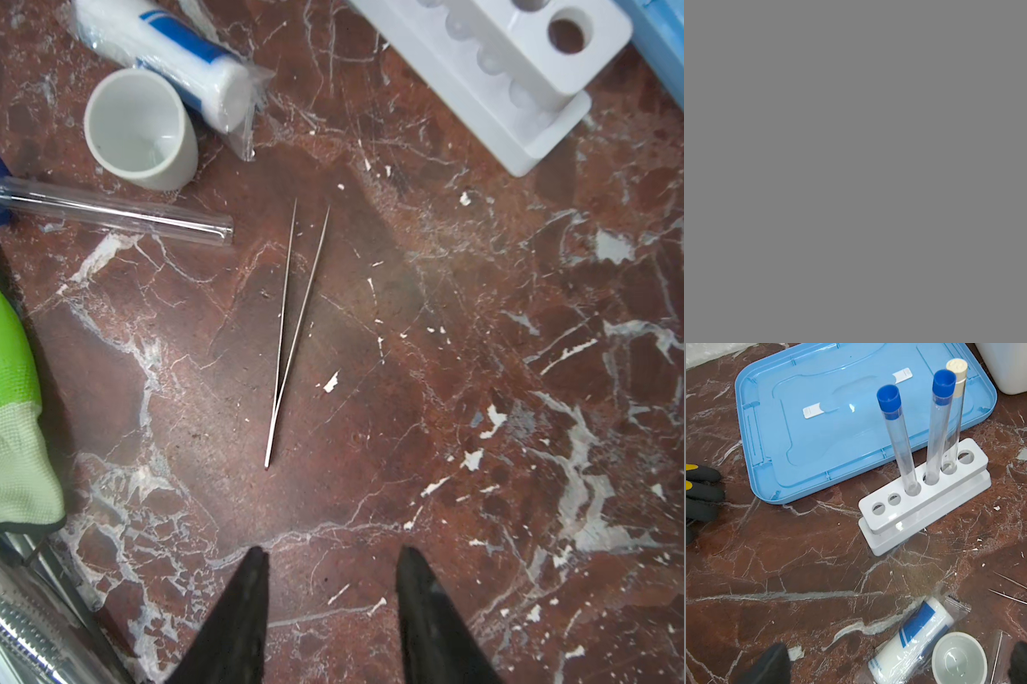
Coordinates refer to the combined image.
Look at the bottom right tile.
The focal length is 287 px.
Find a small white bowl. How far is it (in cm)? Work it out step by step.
Pixel: (959, 664)
Edges: (932, 668), (987, 663)
Size in the image = sqrt((987 - 932)^2 + (668 - 663)^2) = 55 px
Actual size ≈ 4.5 cm
Depth = focal length * actual size / size in the image = 287 * 4.5 / 55 = 23.5 cm
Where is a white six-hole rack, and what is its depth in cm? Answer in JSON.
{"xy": [923, 496], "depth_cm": 29.1}
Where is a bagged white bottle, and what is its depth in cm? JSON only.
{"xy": [910, 647], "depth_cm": 25.0}
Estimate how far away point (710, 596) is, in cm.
31.9
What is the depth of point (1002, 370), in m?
0.36
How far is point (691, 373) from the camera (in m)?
0.48
